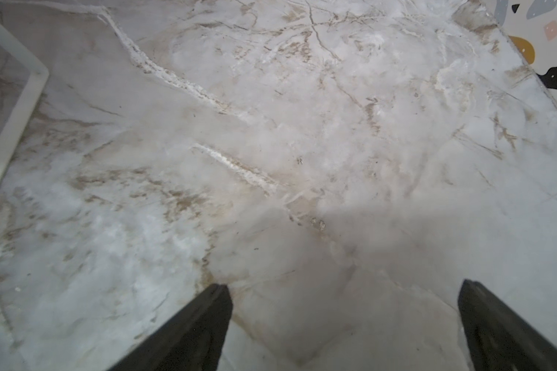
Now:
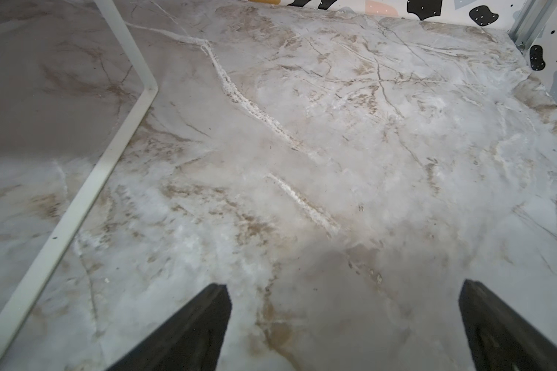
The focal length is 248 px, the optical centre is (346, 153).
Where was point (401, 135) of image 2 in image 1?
[339, 79]
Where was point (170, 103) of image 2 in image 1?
[67, 86]
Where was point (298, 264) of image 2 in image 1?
[236, 229]
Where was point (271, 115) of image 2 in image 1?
[192, 81]
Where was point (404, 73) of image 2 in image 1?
[339, 13]
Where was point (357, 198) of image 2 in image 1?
[294, 151]
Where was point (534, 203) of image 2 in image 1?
[474, 124]
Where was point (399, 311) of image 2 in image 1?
[343, 251]
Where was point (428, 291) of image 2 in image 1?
[371, 227]
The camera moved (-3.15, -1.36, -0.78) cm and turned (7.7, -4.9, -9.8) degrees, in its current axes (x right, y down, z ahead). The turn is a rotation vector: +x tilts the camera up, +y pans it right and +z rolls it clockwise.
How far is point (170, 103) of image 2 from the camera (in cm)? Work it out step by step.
Same point in image 1: (67, 86)
Lens distortion: small
Corrected for the turn = (67, 86) rotated by (-7.7, 4.9, 9.8) degrees = (130, 85)
Parallax in x = 130 − 170 = -40 px
Pixels from centre = 130 − 346 = -216 px
Depth = (focal length × move right − pixels from centre × move ahead) / parallax = (248 × (-3.15) − (-216) × (-0.78)) / (-40) = (-781.2 − 168.48) / (-40) = -949.68 / (-40) = 23.7 cm
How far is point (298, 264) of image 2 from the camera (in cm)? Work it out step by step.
Same point in image 1: (236, 229)
Lens distortion: small, but non-square pixels can throw off triangulation
Depth by eye ≈ 15.6 cm
